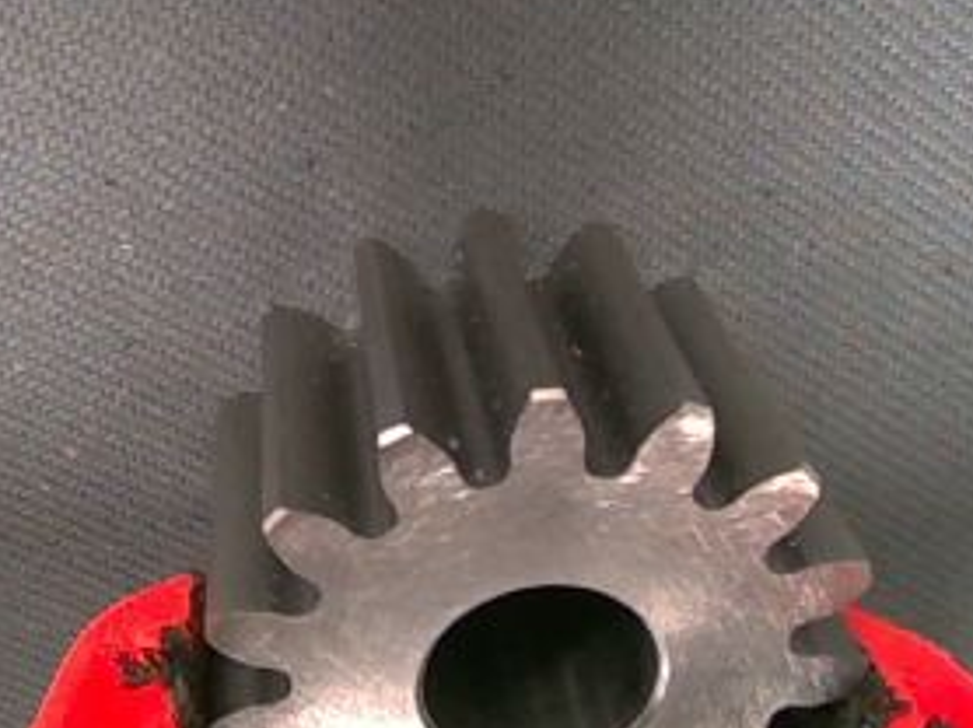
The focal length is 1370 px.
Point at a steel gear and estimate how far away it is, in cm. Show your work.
Location: (533, 572)
Endpoints: (219, 539), (860, 593)
Size in pixels = sqrt((860 - 219)**2 + (593 - 539)**2) = 643 px
Actual size ~ 3.8 cm
Distance = focal length * actual size / size in pixels = 1370 * 3.8 / 643 = 8.1 cm
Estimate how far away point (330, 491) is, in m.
0.08
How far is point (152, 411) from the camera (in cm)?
10.0
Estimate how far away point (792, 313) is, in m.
0.10
